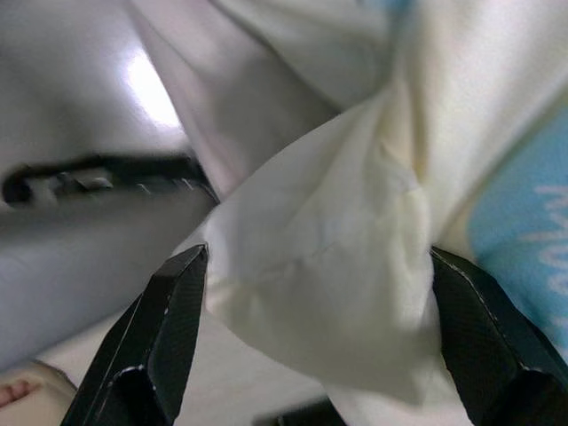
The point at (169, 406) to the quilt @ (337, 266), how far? 4.9 centimeters
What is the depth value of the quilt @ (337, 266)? 9.2 centimeters
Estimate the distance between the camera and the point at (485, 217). 8.6 centimeters
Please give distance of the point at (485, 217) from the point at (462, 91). 3.0 centimeters
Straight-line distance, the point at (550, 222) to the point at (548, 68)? 3.3 centimeters
